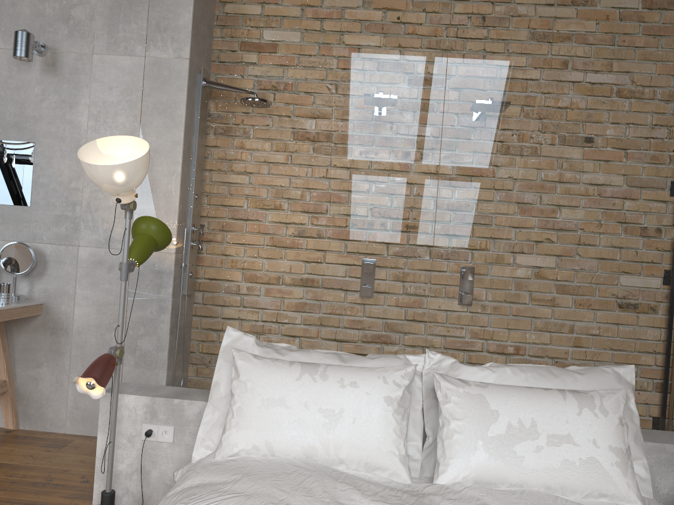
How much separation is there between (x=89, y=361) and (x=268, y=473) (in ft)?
6.32

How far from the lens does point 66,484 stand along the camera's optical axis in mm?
2730

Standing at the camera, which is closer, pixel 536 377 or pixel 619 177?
pixel 536 377

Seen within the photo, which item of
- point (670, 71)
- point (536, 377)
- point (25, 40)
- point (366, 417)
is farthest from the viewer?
point (25, 40)

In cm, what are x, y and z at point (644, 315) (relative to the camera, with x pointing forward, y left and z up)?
(261, -137, -28)

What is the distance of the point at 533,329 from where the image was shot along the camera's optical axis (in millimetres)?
2636

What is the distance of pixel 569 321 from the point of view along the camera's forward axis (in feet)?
8.62

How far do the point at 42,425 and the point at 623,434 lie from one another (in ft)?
10.1

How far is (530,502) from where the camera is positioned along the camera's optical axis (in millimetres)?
1897

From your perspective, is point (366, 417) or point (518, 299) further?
point (518, 299)

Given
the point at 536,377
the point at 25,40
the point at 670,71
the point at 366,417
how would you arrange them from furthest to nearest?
the point at 25,40
the point at 670,71
the point at 536,377
the point at 366,417

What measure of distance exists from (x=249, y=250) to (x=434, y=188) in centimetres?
90

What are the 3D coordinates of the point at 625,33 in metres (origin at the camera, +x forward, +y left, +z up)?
(2.61, -1.29, 0.98)

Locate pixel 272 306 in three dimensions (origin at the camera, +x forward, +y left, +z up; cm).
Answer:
(271, 30, -25)

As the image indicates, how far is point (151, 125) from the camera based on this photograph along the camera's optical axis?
2.75 meters

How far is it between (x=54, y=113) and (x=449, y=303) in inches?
99.6

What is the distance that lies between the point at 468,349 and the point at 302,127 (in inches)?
50.1

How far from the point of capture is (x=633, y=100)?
261cm

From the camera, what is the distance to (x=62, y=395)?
3.42 m

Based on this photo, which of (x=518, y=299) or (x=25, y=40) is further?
(x=25, y=40)

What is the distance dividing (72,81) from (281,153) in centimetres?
157

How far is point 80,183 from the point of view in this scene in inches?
135

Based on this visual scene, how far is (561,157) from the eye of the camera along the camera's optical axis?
2629mm
